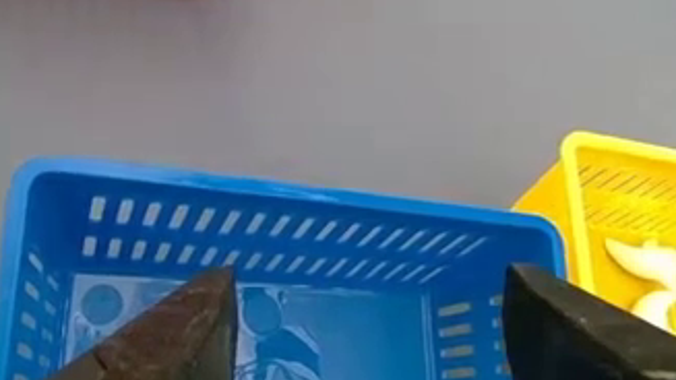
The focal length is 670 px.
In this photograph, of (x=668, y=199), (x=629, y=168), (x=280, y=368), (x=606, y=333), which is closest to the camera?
(x=606, y=333)

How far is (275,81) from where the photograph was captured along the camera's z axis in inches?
9.84

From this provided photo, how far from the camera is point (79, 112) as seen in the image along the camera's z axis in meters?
0.22

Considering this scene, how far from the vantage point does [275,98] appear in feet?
0.81

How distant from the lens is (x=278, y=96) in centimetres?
24.8

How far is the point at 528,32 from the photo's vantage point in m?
0.31

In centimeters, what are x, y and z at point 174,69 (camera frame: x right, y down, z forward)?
(-5.8, -4.3, 23.5)

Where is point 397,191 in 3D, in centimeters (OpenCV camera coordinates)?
(2.2, 0.0, 25.6)

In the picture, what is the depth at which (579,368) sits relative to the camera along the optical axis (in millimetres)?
83

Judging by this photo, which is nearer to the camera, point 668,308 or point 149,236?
point 149,236

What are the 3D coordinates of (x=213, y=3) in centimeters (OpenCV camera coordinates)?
(-4.7, -7.0, 25.0)

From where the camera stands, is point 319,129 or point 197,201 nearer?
point 197,201

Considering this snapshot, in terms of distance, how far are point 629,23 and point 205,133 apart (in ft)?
0.76

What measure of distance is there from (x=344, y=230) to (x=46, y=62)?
0.11 metres

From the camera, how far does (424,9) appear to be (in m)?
0.29

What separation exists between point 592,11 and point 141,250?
0.25 meters

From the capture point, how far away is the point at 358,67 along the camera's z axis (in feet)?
0.88

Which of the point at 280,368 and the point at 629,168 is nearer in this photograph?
the point at 280,368

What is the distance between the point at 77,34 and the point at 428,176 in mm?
138

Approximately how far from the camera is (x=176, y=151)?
225mm

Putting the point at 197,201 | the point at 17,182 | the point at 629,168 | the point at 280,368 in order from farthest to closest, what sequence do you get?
1. the point at 629,168
2. the point at 280,368
3. the point at 197,201
4. the point at 17,182

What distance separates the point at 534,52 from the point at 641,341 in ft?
0.82

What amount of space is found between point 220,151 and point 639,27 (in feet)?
0.77
